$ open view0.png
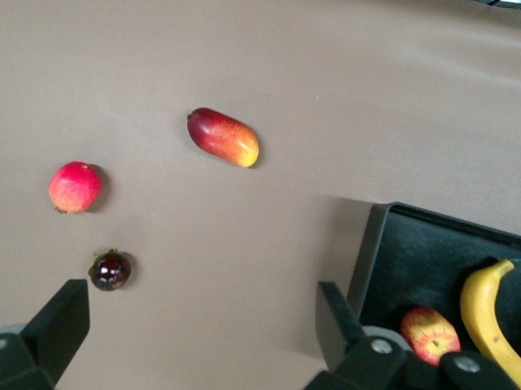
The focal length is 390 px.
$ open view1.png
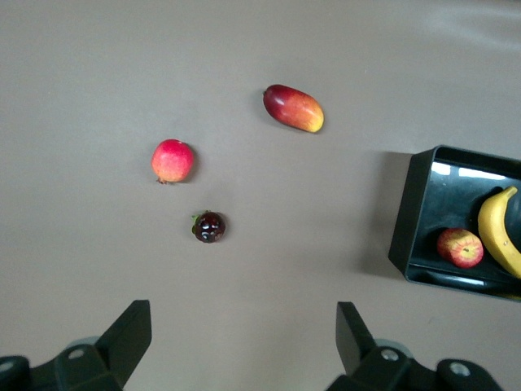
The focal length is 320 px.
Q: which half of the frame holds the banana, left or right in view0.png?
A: Right.
